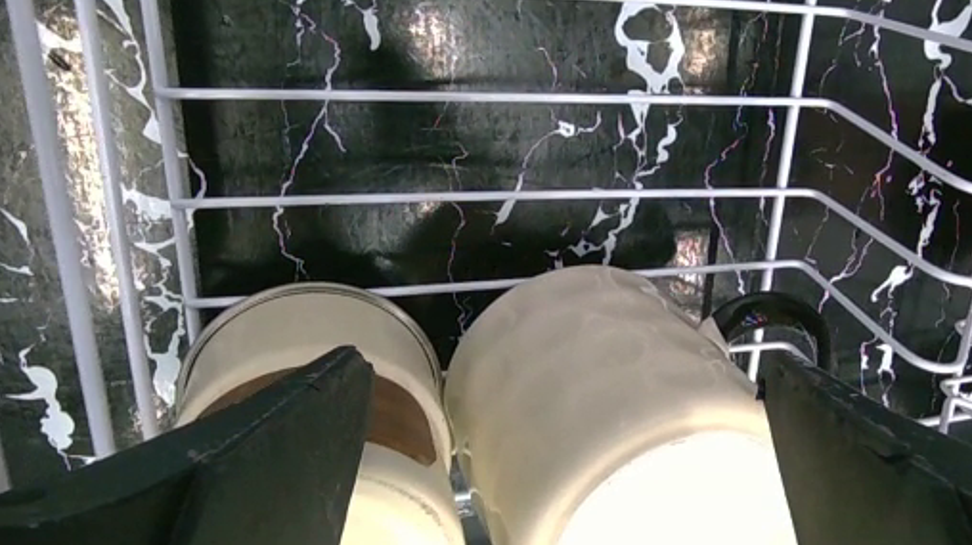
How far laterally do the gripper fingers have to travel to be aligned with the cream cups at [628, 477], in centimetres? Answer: 1.3 cm to the right, more or less.
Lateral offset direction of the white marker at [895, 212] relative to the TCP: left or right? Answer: This photo doesn't show any white marker.
